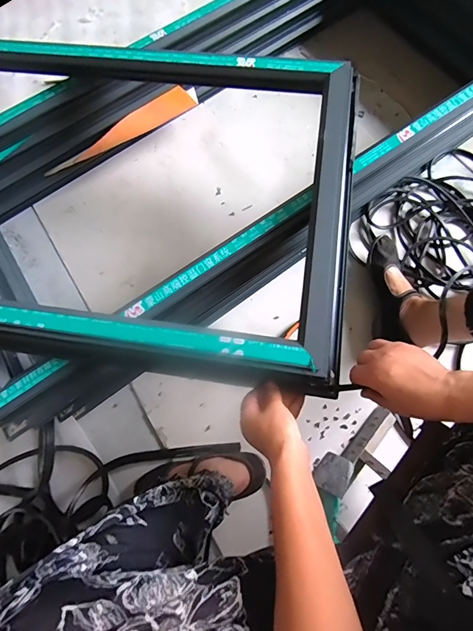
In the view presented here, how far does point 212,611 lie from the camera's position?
388 mm

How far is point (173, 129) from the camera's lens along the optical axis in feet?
3.15

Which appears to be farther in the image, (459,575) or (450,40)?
(450,40)

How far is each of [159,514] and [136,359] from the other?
0.660 ft

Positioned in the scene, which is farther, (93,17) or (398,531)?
(93,17)

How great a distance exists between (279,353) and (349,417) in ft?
1.23

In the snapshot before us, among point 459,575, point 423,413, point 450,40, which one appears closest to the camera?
point 459,575

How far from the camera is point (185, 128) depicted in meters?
0.95

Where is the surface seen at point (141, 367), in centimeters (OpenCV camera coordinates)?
(-13.7, 6.7, 56.6)

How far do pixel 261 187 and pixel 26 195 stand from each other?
586mm

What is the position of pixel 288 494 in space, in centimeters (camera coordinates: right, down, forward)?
(5.6, 17.6, 40.8)

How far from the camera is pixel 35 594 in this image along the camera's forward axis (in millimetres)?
391

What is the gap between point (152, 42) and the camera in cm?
69.9

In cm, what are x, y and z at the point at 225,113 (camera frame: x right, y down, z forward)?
(-2.8, -57.5, 95.1)

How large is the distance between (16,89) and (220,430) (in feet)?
3.65

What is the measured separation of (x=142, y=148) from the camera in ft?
3.17

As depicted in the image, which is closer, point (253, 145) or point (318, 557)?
point (318, 557)

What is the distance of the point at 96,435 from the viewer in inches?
32.53

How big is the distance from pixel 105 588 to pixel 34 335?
12.63 inches

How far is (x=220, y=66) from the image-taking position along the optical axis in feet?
1.94

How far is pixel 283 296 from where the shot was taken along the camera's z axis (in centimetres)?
81.6

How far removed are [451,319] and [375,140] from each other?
570 mm

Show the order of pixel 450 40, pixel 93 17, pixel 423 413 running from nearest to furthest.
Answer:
pixel 423 413
pixel 450 40
pixel 93 17
